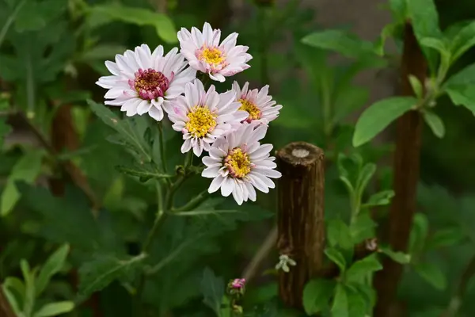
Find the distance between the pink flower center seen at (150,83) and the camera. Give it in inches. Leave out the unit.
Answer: 21.2
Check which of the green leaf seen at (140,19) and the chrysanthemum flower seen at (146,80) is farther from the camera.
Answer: green leaf
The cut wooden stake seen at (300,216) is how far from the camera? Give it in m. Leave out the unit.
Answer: 0.614
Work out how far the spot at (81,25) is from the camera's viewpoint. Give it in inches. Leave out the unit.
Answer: 31.4
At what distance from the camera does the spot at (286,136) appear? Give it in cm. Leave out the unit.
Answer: 86.1
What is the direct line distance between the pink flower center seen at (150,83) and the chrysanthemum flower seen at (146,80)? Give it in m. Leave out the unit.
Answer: 0.004
